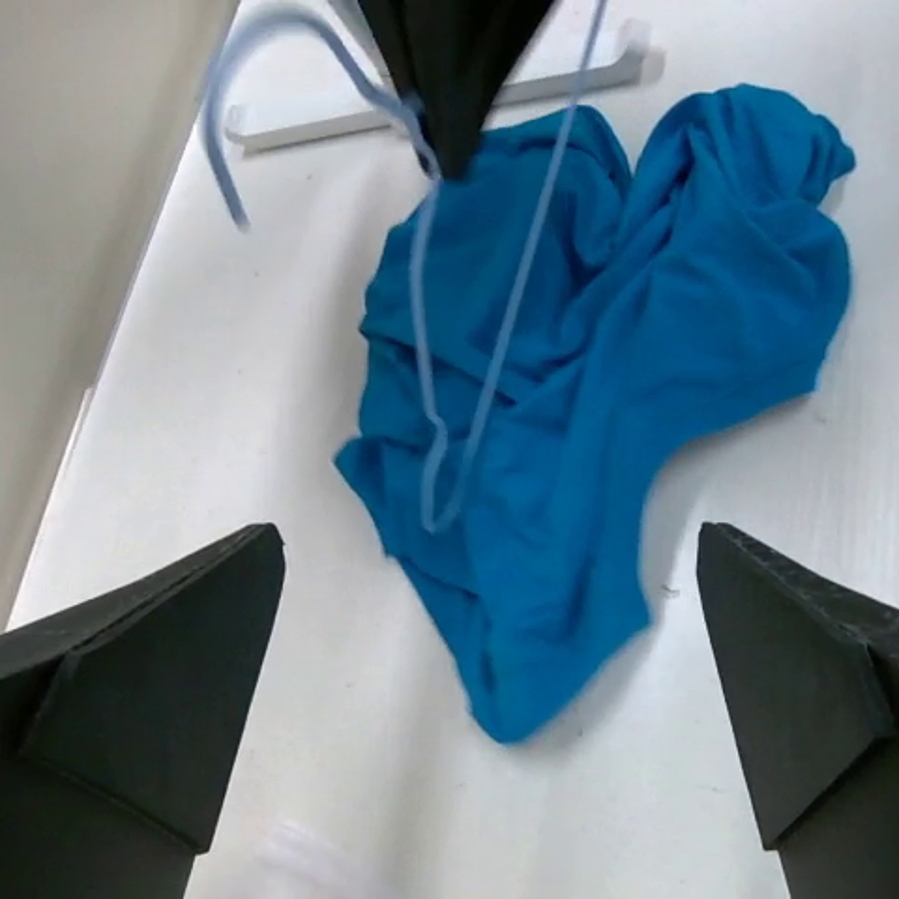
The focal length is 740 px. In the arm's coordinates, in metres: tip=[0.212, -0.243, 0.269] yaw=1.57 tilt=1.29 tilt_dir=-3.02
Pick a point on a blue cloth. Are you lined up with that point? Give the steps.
Blue cloth: at (688, 289)
Going straight down, the gripper lands at: (709, 663)
Error right in the picture ≈ 0.018 m (as if seen from straight overhead; perspective puts the point's pixel left of the landing spot)
Error up in the picture ≈ 0.184 m
Picture right, in the arm's axes = (cos(yaw), sin(yaw)) = (cos(1.57), sin(1.57)) = (0.001, 1.000)
Picture up, in the arm's axes = (-sin(yaw), cos(yaw)) = (-1.000, 0.001)
Move = error right · picture right + error up · picture up = 0.018 · (0.001, 1.000) + 0.184 · (-1.000, 0.001) = (-0.184, 0.018) m
New position = tip + move = (0.212, -0.243) + (-0.184, 0.018) = (0.028, -0.225) m
Distance to move = √((-0.184)² + 0.018²) = 0.185 m
Lined up (within 0.02 m)? 0.185 ≥ 0.02, so no
